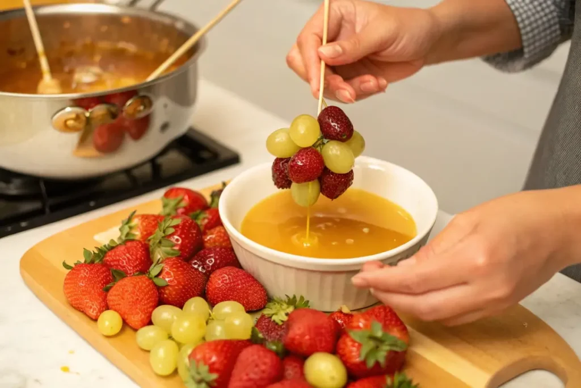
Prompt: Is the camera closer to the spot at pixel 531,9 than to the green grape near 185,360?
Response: nope

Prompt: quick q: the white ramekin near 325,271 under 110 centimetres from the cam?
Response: yep

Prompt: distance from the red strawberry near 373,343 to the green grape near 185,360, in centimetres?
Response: 12.0 centimetres

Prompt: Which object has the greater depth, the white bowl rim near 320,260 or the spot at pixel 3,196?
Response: the spot at pixel 3,196

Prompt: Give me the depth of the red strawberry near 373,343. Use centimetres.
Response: 62.9 centimetres

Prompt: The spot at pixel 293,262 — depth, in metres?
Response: 0.686 metres

